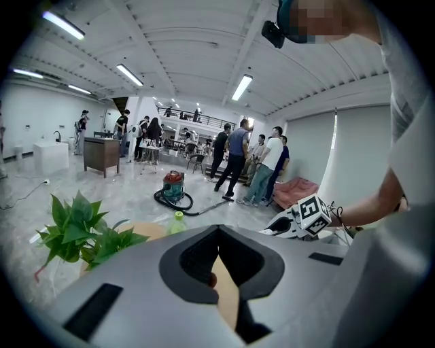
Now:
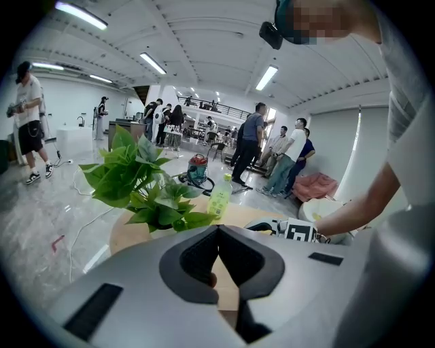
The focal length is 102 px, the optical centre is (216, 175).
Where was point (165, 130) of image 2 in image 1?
[141, 145]
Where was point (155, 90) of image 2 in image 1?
[133, 102]
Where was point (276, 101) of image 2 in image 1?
[253, 110]
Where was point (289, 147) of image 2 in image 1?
[266, 157]
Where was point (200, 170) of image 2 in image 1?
[175, 187]
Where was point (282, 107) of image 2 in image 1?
[259, 115]
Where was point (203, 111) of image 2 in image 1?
[183, 122]
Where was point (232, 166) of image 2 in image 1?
[213, 178]
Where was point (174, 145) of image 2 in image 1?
[152, 159]
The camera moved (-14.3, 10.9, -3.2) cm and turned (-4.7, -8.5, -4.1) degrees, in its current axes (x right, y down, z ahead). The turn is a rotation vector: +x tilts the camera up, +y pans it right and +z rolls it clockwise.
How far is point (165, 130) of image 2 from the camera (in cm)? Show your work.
In image 1: (141, 145)
Lens distortion: too large to triangulate
Depth ≈ 227.2 cm
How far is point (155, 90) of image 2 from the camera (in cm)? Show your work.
In image 1: (133, 102)
Lens distortion: too large to triangulate
Depth ≈ 343.7 cm
